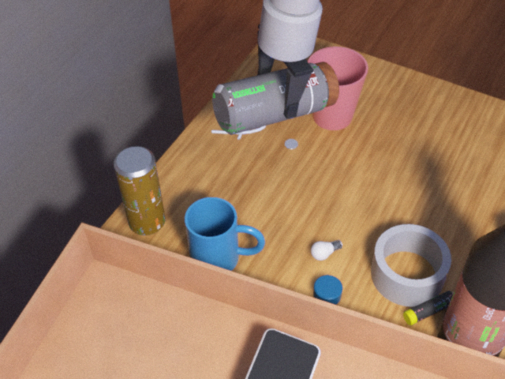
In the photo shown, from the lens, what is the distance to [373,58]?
124.4cm

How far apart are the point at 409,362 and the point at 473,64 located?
189.3 centimetres

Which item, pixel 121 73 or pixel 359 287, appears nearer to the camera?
pixel 359 287

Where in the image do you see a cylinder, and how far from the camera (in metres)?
[328,289], 0.927 metres

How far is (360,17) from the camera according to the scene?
2724 millimetres

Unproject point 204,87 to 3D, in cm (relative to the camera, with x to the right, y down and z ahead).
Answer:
(-16.5, -35.4, 249.1)

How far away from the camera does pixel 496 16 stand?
106.94 inches

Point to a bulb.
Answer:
[325, 249]

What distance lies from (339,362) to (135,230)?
0.334m

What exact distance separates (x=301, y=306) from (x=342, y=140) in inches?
13.48

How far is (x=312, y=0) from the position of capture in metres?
0.764

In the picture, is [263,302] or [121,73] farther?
[121,73]

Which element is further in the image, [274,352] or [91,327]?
[91,327]

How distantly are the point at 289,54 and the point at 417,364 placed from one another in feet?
1.313

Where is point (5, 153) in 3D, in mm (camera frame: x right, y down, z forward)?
(-398, -58, 1161)

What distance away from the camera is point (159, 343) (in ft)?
2.958

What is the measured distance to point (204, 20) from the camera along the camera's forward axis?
2.725 metres

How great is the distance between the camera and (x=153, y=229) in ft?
3.282

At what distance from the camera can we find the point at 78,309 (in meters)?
0.934
